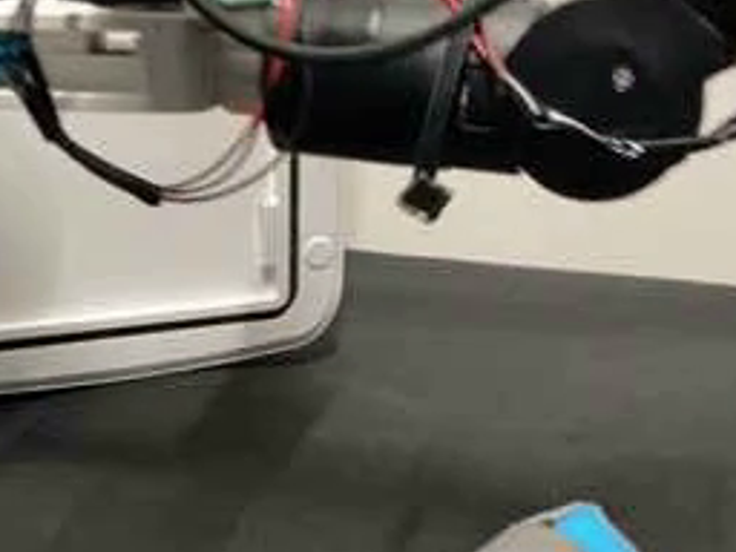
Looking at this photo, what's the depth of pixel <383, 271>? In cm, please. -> 86.5
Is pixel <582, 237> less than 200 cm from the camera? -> Yes
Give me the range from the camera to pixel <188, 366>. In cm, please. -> 67.7
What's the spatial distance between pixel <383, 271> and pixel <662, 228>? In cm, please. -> 18.7
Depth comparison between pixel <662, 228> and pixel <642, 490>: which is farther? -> pixel <662, 228>
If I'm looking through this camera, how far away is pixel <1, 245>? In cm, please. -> 62.4
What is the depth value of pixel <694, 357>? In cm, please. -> 72.3
